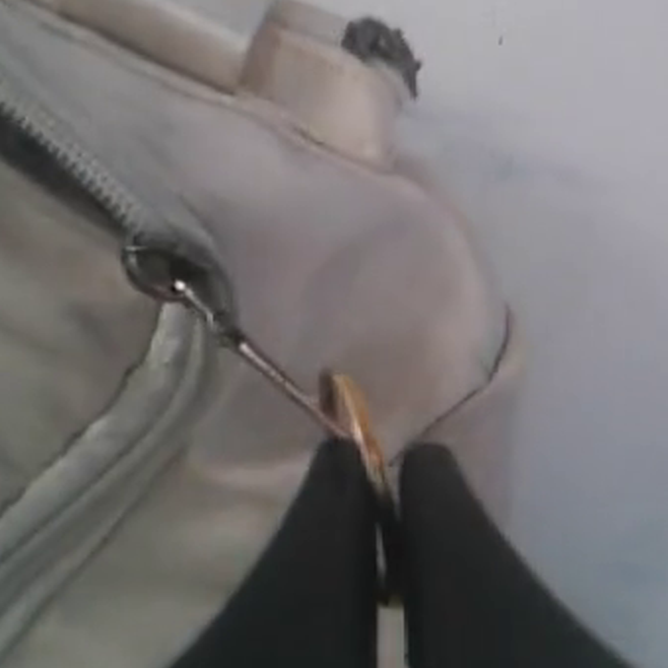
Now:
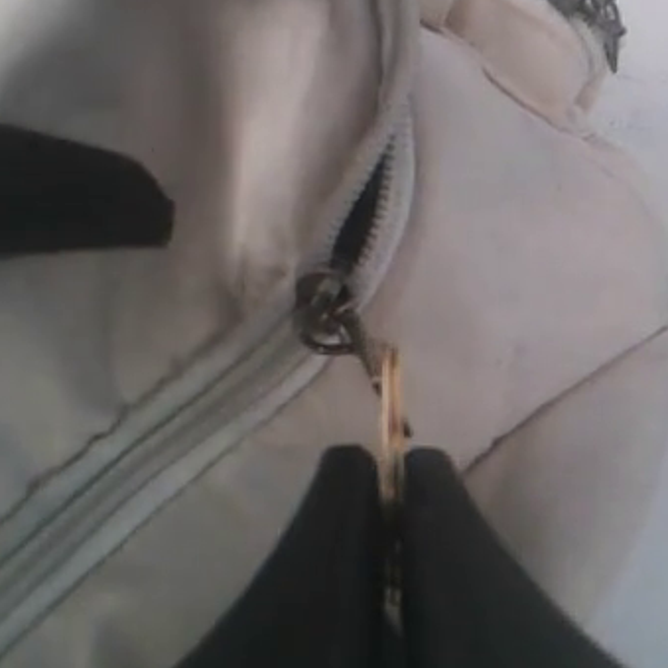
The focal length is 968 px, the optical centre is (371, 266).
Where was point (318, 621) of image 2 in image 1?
on the gripper
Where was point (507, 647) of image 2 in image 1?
on the gripper
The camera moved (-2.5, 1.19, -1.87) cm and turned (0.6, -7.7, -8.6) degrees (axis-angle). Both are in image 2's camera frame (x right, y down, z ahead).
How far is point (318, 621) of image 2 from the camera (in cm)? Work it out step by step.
Match in image 1: it moves with the camera, so can't triangulate
Depth by eye ≈ 8.2 cm
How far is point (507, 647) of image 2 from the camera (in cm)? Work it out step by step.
Match in image 1: it moves with the camera, so can't triangulate
Depth by eye ≈ 7.5 cm
